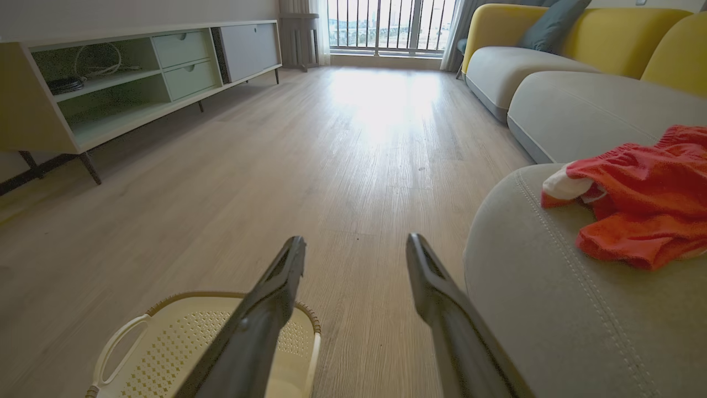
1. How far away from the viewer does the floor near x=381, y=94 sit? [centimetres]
Roughly 228.4 cm.
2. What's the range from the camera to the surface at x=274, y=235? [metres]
Roughly 0.836 m.
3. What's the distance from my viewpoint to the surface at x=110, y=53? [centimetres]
Roughly 119.6 cm.
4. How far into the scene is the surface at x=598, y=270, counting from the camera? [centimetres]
Roughly 27.1 cm.
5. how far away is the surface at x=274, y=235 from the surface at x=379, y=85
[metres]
Roughly 2.158 m.
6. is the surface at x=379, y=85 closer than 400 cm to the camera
Yes.
